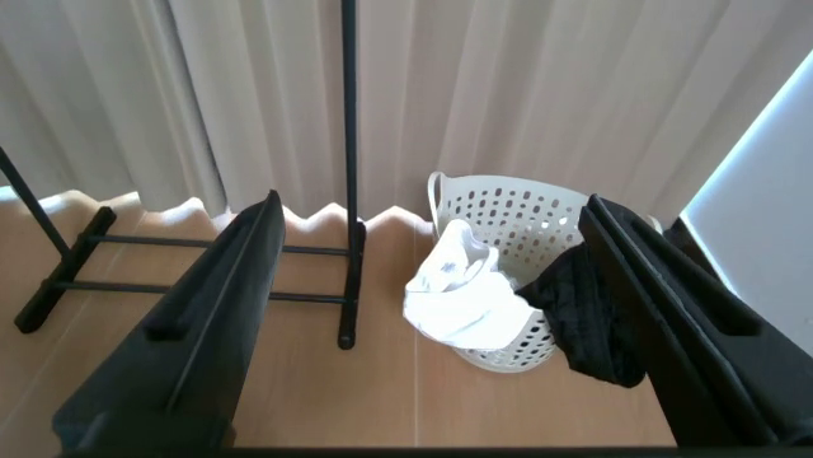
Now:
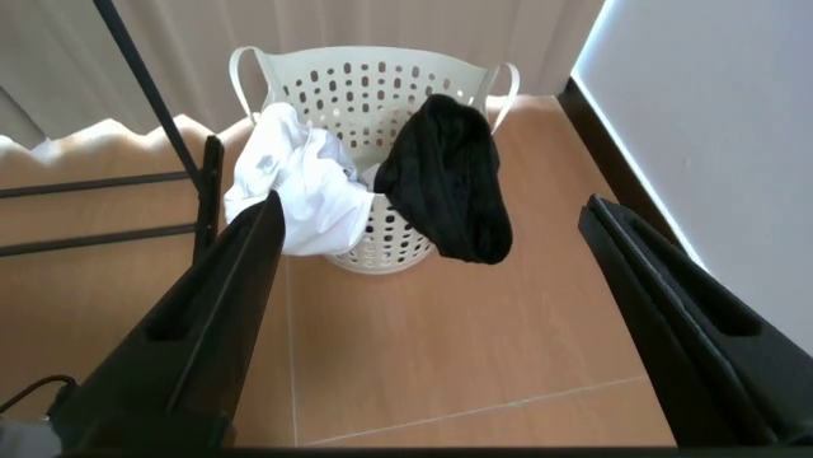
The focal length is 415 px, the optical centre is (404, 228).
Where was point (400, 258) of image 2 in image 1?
[524, 362]
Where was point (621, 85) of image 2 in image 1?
[733, 235]
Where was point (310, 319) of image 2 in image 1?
[434, 402]
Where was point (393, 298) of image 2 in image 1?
[508, 396]
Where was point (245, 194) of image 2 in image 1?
[425, 288]
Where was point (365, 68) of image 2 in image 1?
[512, 193]
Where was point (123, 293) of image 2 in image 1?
[280, 345]
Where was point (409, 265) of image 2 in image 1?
[527, 369]
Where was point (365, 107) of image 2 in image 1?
[502, 223]
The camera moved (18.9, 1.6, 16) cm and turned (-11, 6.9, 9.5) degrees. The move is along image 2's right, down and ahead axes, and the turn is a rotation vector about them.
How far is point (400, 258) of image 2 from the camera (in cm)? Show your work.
Match in image 1: (524, 362)
Lens distortion: small
Corrected for the turn = (524, 362) rotated by (11, -6.9, -9.5) degrees = (481, 260)
Disparity in x = 481 - 400 = 81 px
Pixels from centre = 481 - 404 = 77 px
Depth = (focal length * move right - pixels from centre * move ahead) / disparity = (415 * 18.9 - 77 * 16) / 81 = (7843.5 - 1232) / 81 = 6611.5 / 81 = 81.6 cm
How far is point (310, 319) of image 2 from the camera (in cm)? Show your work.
Match in image 1: (434, 402)
Lens distortion: small
Corrected for the turn = (434, 402) rotated by (11, -6.9, -9.5) degrees = (404, 311)
Disparity in x = 404 - 310 = 94 px
Pixels from centre = 404 - 404 = 0 px
Depth = (focal length * move right - pixels from centre * move ahead) / disparity = (415 * 18.9 - 0 * 16) / 94 = (7843.5 - 0) / 94 = 7843.5 / 94 = 83.4 cm
